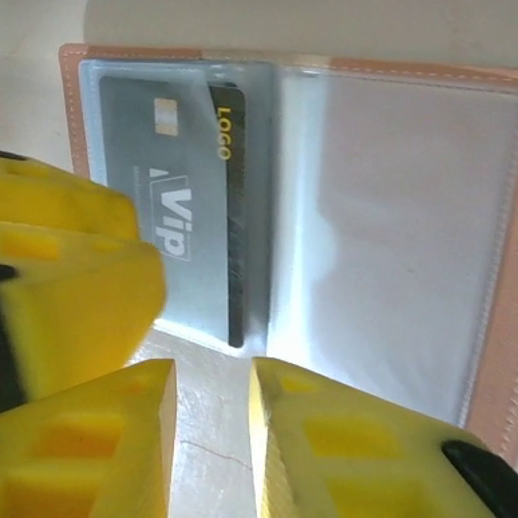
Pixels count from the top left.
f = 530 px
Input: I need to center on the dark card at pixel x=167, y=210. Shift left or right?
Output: For the dark card at pixel x=167, y=210, it's left.
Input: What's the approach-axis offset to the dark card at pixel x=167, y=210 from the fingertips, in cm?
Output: Roughly 8.2 centimeters ahead of the tips.
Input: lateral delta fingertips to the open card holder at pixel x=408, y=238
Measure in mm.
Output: Approximately 53 millimeters to the right.
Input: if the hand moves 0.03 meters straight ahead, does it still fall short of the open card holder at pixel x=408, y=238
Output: yep
